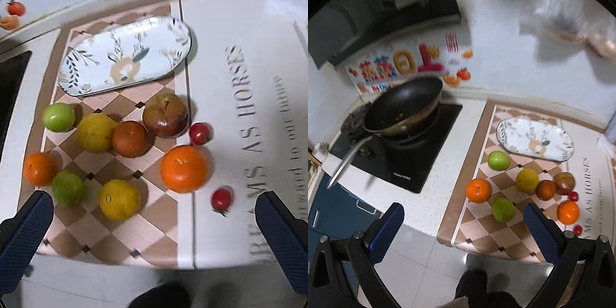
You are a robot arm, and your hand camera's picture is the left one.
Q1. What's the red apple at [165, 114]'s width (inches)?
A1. 2.5 inches.

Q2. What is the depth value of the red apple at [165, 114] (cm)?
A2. 33.5 centimeters.

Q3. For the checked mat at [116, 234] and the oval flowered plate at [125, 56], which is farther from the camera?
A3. The oval flowered plate.

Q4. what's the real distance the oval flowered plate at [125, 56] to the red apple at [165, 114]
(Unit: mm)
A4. 190 millimeters.

